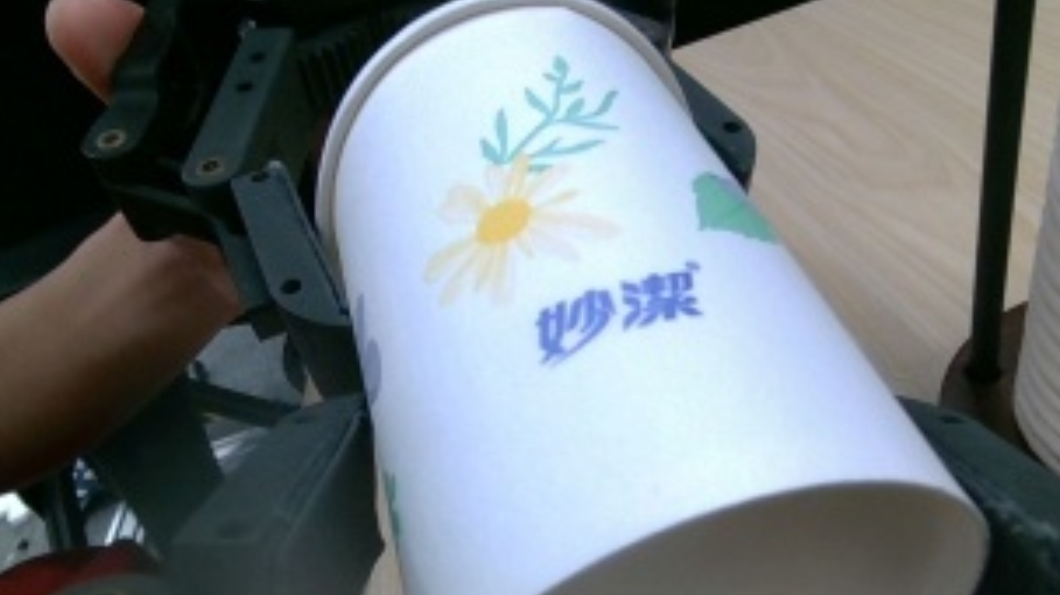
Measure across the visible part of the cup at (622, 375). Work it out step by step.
Actual span ≈ 4.8 cm
Edge pixels: (394, 534), (793, 256)
Span in the image = √((793 - 394)² + (534 - 256)²) = 486 px
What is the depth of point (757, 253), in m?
0.07
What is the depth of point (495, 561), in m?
0.06
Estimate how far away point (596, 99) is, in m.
0.08
